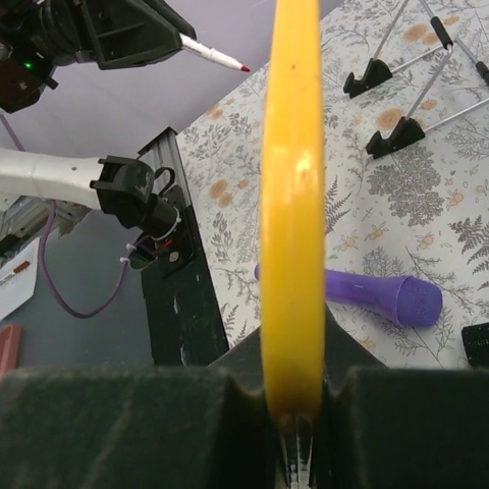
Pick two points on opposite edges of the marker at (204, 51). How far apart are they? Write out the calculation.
Real span: about 5.9 cm
Endpoints: (182, 41), (247, 72)
Span in the image = sqrt((247 - 182)^2 + (72 - 41)^2) = 72 px
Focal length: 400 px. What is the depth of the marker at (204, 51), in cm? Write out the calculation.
Depth = focal length * real span / span in the image = 400 * 5.9 / 72 = 32.8 cm
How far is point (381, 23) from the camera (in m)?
0.69
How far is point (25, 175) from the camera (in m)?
0.56
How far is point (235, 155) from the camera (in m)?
0.71
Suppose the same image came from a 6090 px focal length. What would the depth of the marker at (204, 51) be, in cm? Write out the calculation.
Depth = focal length * real span / span in the image = 6090 * 5.9 / 72 = 499.0 cm
